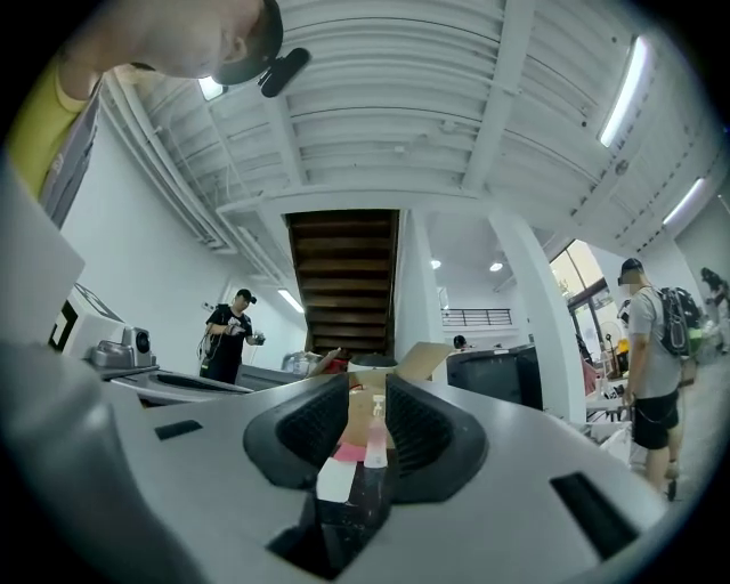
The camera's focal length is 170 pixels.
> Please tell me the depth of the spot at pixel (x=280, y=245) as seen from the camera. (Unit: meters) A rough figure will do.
about 2.1 metres
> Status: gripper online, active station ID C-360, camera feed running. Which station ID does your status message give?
Station ID C-360
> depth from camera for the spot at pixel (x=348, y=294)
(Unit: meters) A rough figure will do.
about 2.4 metres
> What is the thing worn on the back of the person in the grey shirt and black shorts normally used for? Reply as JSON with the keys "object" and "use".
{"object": "backpack", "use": "carrying belongings on the back"}
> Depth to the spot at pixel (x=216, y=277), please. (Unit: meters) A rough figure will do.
about 2.1 metres
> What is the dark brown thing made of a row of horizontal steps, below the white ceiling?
It is a staircase, seen from underneath.
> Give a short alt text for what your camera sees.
A fisheye view over a gripper in a white-walled workspace, with several people wearing caps around it.
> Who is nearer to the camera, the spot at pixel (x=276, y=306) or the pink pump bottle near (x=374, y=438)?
the pink pump bottle near (x=374, y=438)
